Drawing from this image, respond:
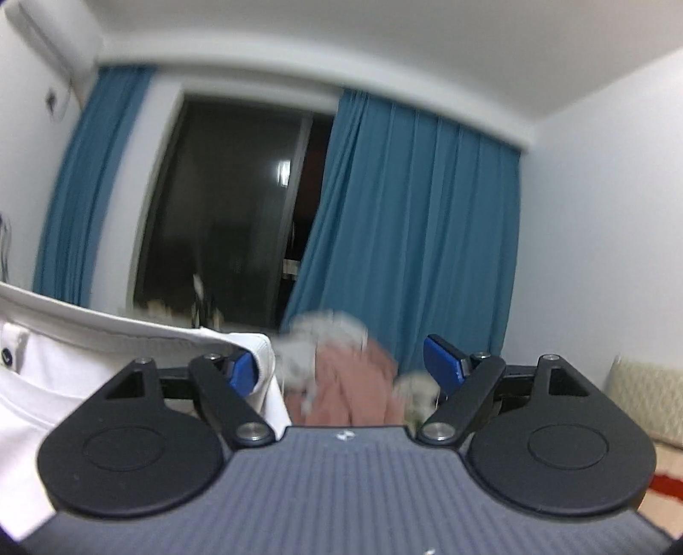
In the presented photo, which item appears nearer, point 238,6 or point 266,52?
point 238,6

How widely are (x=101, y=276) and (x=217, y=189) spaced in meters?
0.946

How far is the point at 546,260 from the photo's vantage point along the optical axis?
1.640 m

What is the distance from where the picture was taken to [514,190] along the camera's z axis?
1961mm

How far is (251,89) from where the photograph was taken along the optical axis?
1.744 metres

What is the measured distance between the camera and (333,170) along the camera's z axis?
1.760m

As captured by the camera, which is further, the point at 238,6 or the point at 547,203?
the point at 547,203

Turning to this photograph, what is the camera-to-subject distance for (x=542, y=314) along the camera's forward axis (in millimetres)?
1596

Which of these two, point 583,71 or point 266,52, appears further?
point 266,52

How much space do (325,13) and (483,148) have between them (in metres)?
1.355

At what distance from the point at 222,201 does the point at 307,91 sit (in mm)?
890

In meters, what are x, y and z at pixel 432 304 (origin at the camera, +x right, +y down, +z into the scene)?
(0.506, 0.233, 1.840)

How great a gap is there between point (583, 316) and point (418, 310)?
953mm

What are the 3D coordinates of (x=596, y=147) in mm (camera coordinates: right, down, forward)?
(1357, -641, 1238)

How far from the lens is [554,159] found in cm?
160.9

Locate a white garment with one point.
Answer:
(64, 376)

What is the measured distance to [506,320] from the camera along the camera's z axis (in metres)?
1.921

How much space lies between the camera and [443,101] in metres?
1.739
